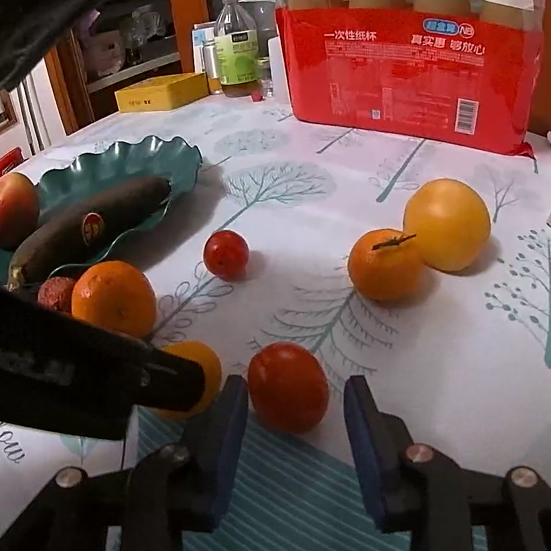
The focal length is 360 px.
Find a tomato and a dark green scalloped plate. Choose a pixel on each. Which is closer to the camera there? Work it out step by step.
Tomato: at (288, 386), depth ≈ 12.4 cm
Dark green scalloped plate: at (175, 159), depth ≈ 31.4 cm
Depths: 12.4 < 31.4
Closer to the camera: tomato
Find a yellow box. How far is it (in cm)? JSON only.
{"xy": [158, 93], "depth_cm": 52.8}
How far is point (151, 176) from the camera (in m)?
0.259
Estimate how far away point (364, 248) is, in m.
0.176
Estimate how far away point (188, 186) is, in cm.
25.9
